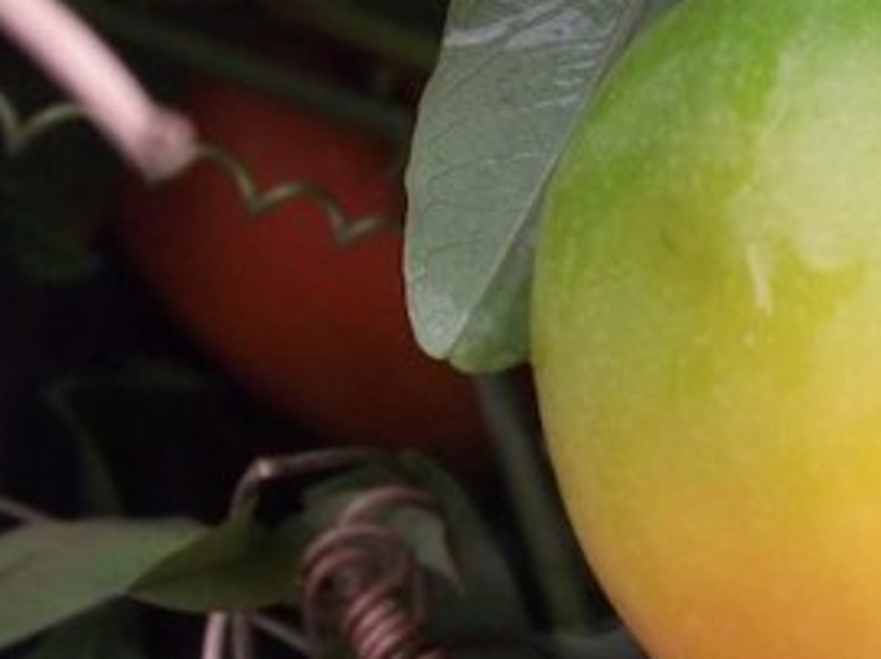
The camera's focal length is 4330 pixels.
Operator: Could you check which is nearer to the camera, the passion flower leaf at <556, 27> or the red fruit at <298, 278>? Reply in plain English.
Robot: Pretty sure it's the passion flower leaf.
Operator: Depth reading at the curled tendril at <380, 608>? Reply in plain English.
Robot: About 318 millimeters from the camera.
